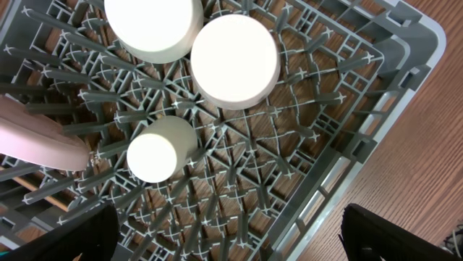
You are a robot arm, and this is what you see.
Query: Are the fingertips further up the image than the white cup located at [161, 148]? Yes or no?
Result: no
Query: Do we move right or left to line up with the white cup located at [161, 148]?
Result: left
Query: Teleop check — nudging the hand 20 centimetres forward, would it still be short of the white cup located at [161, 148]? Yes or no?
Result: no
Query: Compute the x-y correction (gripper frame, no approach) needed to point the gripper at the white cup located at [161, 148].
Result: left by 7.5 centimetres; down by 5.4 centimetres
